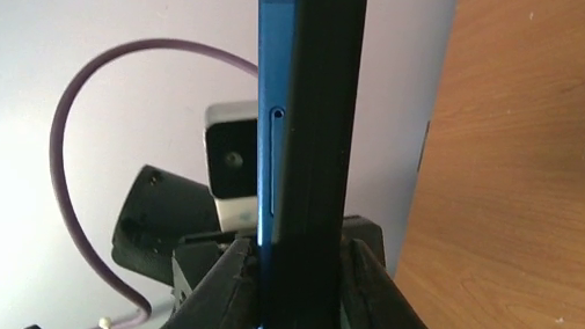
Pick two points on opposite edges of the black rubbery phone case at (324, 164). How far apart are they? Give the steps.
Physical span ≈ 1.0 cm
Opposite edges: (284, 161), (348, 166)
Span in pixels = √((348 − 284)² + (166 − 161)²) = 64 px
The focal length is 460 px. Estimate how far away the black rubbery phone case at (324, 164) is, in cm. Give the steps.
Distance = focal length × physical span ÷ span in pixels = 460 × 1.0 ÷ 64 = 7.2 cm
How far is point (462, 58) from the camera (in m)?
0.640
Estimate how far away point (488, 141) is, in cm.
51.1
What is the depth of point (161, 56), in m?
0.739
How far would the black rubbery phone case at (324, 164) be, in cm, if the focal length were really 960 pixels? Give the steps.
Distance = focal length × physical span ÷ span in pixels = 960 × 1.0 ÷ 64 = 15.0 cm
